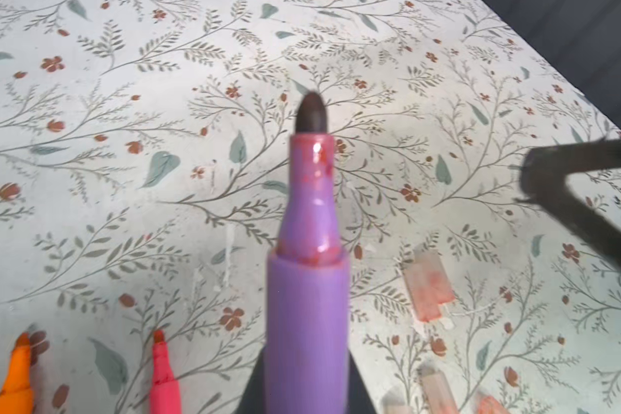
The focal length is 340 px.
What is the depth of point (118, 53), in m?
0.295
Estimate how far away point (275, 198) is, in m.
0.262
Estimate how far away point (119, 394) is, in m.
0.177
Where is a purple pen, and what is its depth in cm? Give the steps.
Location: (307, 273)
Edge pixels: (267, 280), (349, 282)
Size in pixels = sqrt((349 - 267)^2 + (282 - 280)^2) = 82 px
Real size ≈ 1.4 cm
Distance = focal length * real size / size in pixels = 340 * 1.4 / 82 = 5.8 cm
